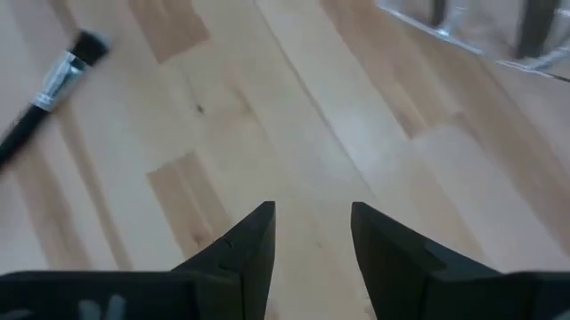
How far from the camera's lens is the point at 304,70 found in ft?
0.713

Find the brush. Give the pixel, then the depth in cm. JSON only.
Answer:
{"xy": [56, 82], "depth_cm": 21.9}

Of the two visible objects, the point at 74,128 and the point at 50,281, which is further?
the point at 74,128

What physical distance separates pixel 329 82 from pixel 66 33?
215 mm

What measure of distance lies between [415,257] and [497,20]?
240 millimetres

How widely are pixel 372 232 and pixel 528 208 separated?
0.176 meters

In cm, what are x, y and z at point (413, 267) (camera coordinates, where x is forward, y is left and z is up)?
(6.3, -2.8, -2.3)

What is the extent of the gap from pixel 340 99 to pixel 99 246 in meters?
0.201

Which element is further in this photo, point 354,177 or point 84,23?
point 84,23

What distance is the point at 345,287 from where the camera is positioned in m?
0.188

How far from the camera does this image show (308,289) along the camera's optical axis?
189 millimetres

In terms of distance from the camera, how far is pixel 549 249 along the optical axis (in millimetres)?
187

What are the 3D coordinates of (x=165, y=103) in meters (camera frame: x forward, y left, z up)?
(0.217, 0.091, 0.044)

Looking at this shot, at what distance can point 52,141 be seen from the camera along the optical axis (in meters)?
0.216

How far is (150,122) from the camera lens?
0.215 meters

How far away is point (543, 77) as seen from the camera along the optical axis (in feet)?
0.682

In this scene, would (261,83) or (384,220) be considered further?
(261,83)

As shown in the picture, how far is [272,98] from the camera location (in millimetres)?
214
